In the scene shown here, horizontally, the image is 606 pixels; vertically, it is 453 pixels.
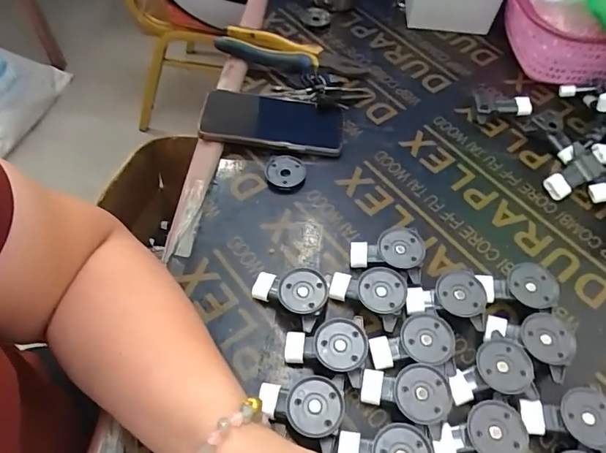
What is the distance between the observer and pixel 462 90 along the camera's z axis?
0.570 m

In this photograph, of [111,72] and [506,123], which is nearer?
[506,123]

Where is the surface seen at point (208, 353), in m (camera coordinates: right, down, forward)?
(-0.066, 0.089, 0.313)

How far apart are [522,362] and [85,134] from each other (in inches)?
59.51

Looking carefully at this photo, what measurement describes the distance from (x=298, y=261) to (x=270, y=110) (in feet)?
0.691

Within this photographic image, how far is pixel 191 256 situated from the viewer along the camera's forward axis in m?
0.431

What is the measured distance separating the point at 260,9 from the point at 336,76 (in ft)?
0.958

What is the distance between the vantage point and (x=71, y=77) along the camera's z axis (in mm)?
1484

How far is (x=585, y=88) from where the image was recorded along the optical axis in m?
0.564

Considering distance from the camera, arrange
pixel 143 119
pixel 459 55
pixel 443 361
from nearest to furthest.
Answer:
pixel 443 361 → pixel 459 55 → pixel 143 119

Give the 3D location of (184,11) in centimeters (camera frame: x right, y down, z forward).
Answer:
(-28.6, -51.9, 107.9)

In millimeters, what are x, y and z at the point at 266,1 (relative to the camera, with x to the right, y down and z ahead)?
(-60, -367, 731)

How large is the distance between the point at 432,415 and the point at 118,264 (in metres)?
0.267

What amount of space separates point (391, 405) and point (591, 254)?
0.267m

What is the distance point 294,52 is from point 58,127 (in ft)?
4.116

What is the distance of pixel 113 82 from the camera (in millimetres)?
1431

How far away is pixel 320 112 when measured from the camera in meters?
0.543

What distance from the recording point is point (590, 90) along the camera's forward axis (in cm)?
55.9

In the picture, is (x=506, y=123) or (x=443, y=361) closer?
(x=443, y=361)

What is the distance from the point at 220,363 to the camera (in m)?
0.308

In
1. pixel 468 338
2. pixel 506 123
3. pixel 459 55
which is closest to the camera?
pixel 468 338

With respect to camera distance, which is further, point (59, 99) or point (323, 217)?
point (59, 99)

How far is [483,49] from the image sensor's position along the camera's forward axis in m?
0.616
